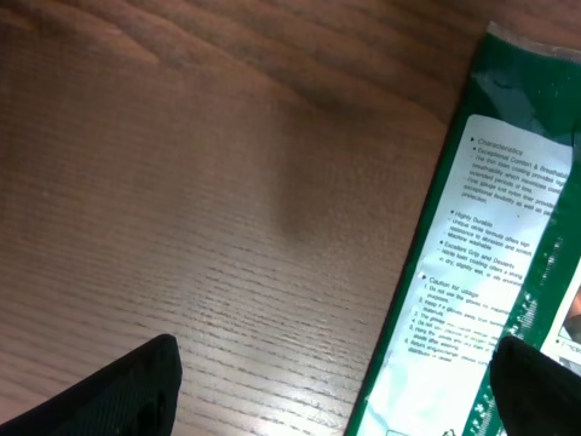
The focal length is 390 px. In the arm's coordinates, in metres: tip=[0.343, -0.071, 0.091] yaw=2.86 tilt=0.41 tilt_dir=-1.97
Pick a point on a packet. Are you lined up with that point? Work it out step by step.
Packet: pixel (570, 204)
Going straight down, the gripper lands at: (321, 275)
Error right in the picture ≈ 0.113 m
Error up in the picture ≈ 0.037 m
Picture right, in the arm's axes = (cos(yaw), sin(yaw)) = (cos(2.86), sin(2.86)) = (-0.961, 0.278)
Picture up, in the arm's axes = (-sin(yaw), cos(yaw)) = (-0.278, -0.961)
Move = error right · picture right + error up · picture up = 0.113 · (-0.961, 0.278) + 0.037 · (-0.278, -0.961) = (-0.119, -0.004) m
New position = tip + move = (0.343, -0.071) + (-0.119, -0.004) = (0.224, -0.075) m
Distance to move = √((-0.119)² + (-0.004)²) = 0.119 m
Lined up (within 0.02 m)? 0.119 ≥ 0.02, so no
